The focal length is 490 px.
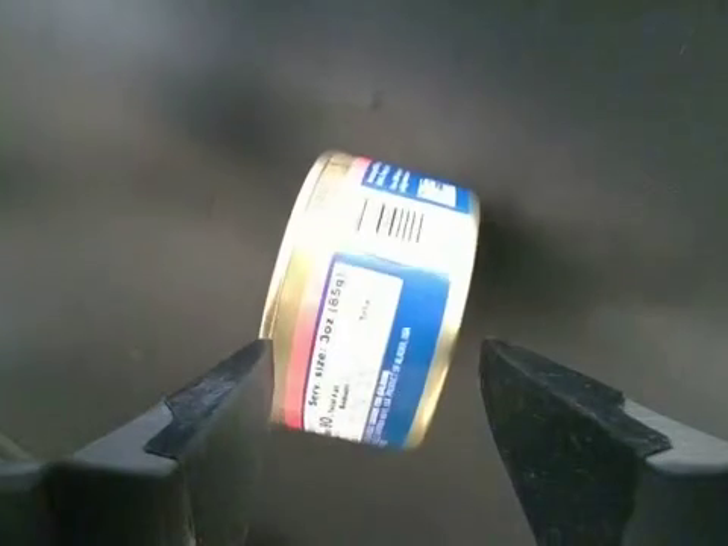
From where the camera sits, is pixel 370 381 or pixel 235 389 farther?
pixel 370 381

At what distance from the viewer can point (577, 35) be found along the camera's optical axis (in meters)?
0.172

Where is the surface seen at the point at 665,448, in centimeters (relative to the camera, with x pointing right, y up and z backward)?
(3.7, -2.2, -6.2)

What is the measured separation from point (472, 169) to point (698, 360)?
105mm

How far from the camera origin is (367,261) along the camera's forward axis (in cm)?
11.4

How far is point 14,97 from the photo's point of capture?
216 mm

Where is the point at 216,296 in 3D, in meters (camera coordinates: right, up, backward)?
(-0.065, -0.010, -0.212)

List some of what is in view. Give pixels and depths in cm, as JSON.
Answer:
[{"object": "canned seafood", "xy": [370, 304], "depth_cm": 11.4}]

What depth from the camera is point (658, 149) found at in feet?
0.566

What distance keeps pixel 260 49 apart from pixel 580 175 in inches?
5.11

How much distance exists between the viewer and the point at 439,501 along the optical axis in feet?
0.678

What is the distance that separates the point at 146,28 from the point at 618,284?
212 millimetres

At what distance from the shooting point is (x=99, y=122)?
21.0 centimetres

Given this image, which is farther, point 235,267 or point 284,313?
point 235,267

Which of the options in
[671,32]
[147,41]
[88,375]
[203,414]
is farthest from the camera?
[88,375]

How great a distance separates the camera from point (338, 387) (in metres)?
0.117

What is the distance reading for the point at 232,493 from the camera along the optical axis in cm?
7.5

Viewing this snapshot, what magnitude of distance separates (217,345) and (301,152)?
0.300 feet
